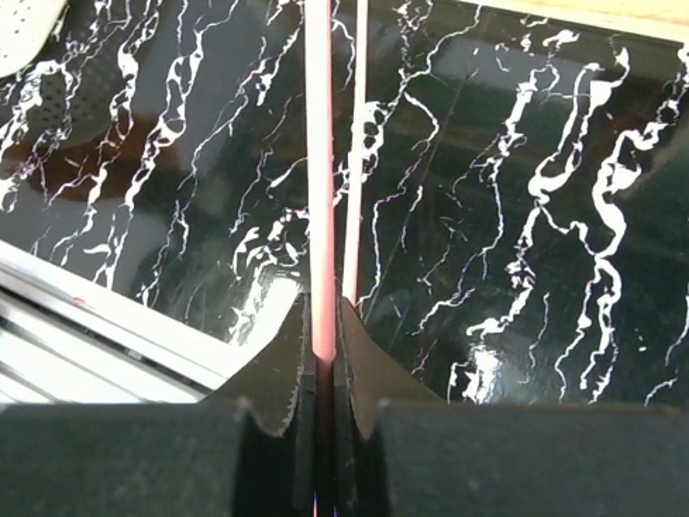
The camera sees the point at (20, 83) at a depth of 46.9 cm.
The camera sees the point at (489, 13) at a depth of 39.9 cm.
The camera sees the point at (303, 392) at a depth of 8.4 cm.
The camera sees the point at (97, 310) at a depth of 41.4 cm.
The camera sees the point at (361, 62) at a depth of 40.3 cm.
